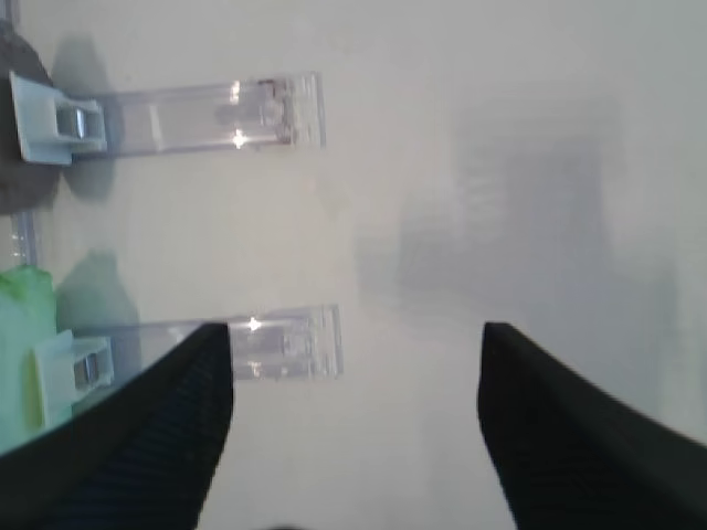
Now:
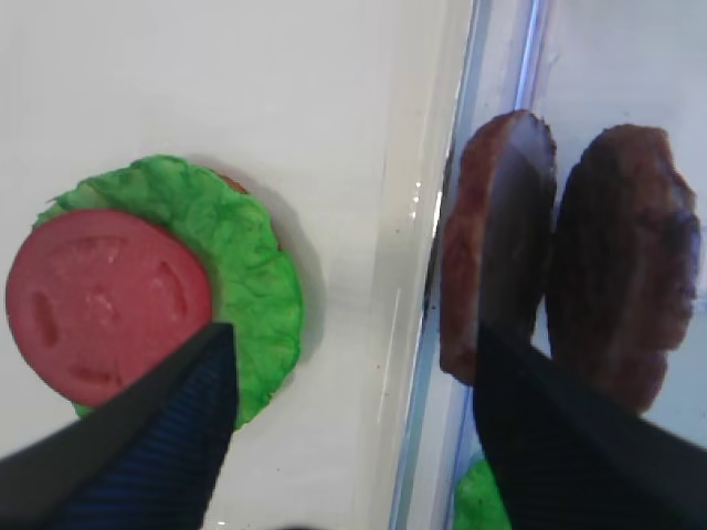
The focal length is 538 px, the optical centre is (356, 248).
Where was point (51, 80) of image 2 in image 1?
out of view
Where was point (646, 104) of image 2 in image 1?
[88, 14]
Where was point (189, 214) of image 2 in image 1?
out of view
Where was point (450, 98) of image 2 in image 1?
out of view
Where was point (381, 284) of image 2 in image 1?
out of view
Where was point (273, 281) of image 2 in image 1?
out of view
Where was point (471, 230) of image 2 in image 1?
out of view
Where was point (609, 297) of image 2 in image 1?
out of view
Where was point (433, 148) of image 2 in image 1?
out of view
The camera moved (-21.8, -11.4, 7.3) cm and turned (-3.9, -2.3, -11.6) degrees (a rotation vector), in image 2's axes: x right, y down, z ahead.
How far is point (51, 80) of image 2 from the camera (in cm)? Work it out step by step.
In image 1: out of view, so can't triangulate
Depth by eye ≈ 23.8 cm
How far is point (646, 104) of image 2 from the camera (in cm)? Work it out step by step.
In image 1: (88, 14)
Lens distortion: small
Corrected for the turn = (88, 14) rotated by (3.9, 2.3, 11.6) degrees = (162, -75)
Disparity in x = 162 − 646 = -484 px
Pixels from centre = 162 − 356 = -194 px
Depth = (focal length × move right − pixels from centre × move ahead) ÷ disparity = (538 × (-21.8) − (-194) × 7.3) ÷ (-484) = (-11728.4 − (-1416.2)) ÷ (-484) = -10312.2 ÷ (-484) = 21.3 cm
